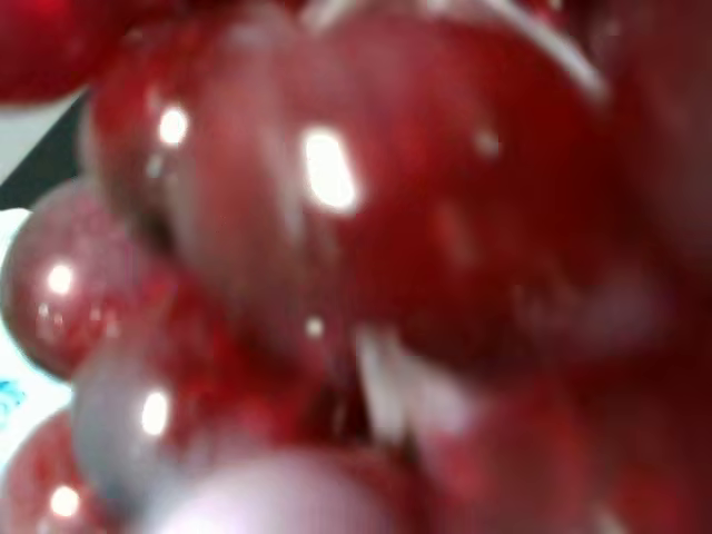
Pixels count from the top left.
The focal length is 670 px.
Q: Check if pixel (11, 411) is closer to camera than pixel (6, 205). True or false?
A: True.
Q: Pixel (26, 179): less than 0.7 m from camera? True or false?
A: True.
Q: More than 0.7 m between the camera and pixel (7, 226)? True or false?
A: False.
